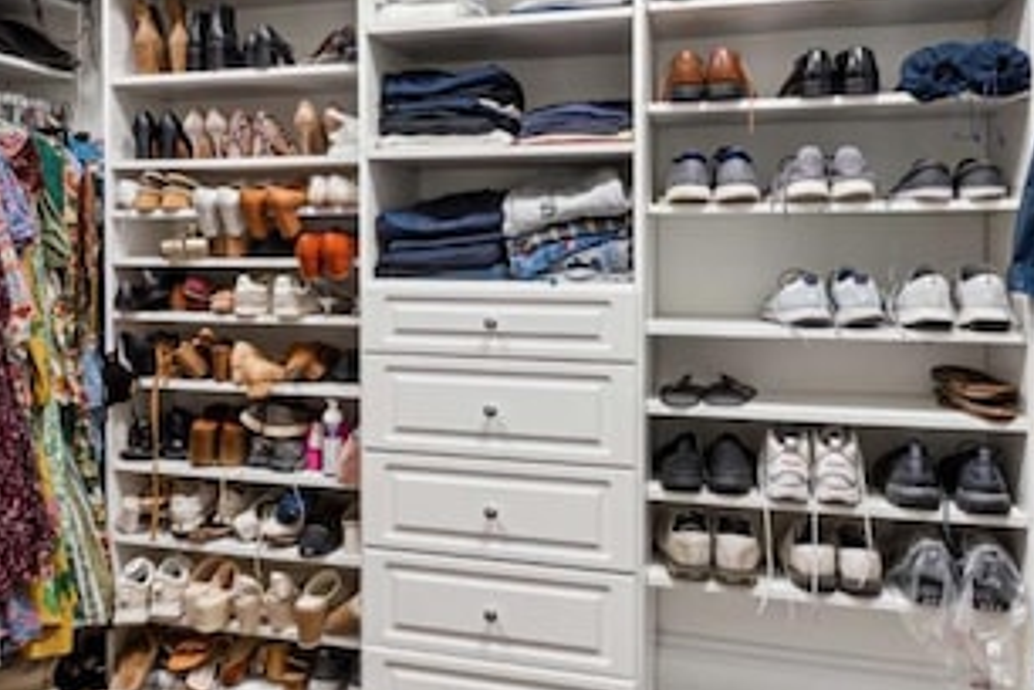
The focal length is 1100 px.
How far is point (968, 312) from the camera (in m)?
1.985
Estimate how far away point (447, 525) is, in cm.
220.3
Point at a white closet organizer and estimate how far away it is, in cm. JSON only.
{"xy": [714, 268], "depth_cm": 238.1}
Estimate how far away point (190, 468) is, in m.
2.488
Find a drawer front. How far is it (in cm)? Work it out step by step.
Pixel: (505, 613)
Edges: (366, 596), (640, 630)
Size in the image = √((640 - 366)² + (630 - 596)²) = 276 px
Physical size ≈ 54.6 cm
Distance from the camera = focal length × physical size / size in the image = 1100 × 54.6 / 276 = 217.6 cm
